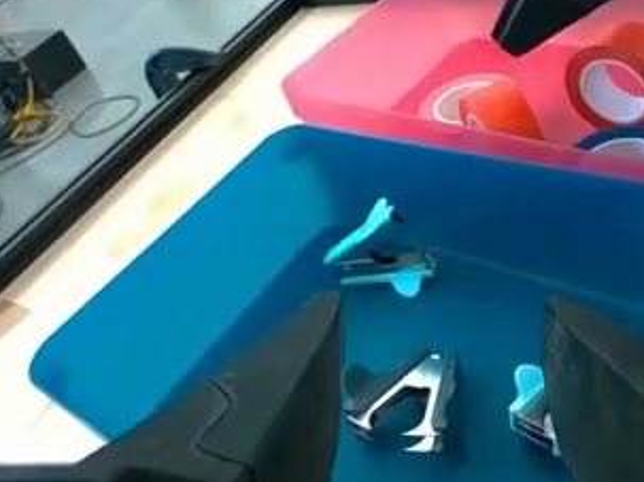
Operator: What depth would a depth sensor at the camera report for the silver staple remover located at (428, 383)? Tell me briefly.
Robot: 0.29 meters.
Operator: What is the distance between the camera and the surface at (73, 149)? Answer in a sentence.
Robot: Its depth is about 3.07 meters.
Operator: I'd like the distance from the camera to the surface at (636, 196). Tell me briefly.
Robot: Approximately 0.26 meters.
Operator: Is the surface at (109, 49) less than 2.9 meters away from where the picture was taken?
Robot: nope
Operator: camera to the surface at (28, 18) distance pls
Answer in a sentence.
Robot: The camera is 4.70 meters from the surface at (28, 18).
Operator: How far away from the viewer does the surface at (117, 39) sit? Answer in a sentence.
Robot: The surface at (117, 39) sits about 3.86 meters away.
